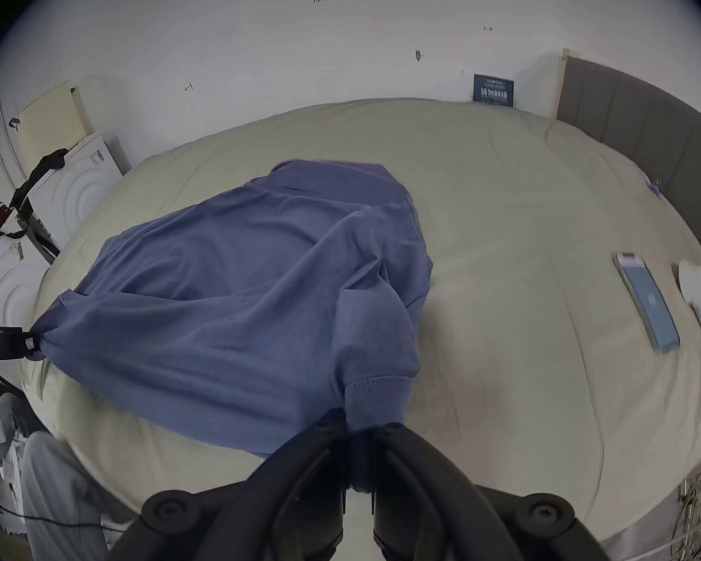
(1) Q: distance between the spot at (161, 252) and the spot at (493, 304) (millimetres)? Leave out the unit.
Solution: 385
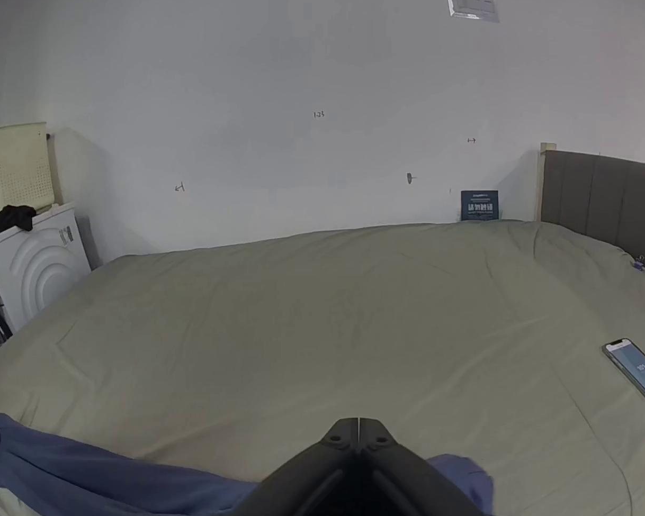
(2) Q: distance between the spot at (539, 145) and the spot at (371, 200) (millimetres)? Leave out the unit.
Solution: 794
